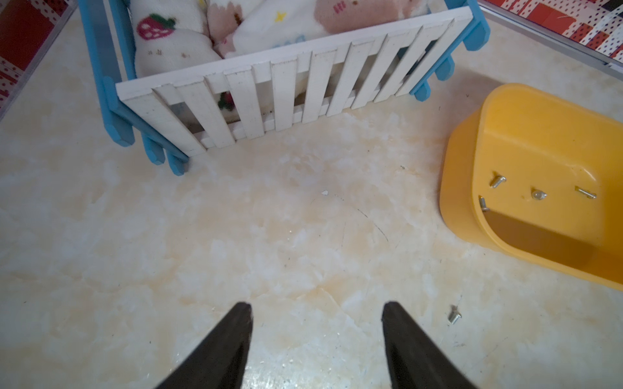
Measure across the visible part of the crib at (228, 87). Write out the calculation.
Actual size ~ 30.2 cm
Endpoints: (96, 87), (429, 87)
Apparent size = 429 - 96 = 333 px
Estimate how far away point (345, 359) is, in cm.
21.9
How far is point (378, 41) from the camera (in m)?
0.170
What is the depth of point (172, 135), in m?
0.183
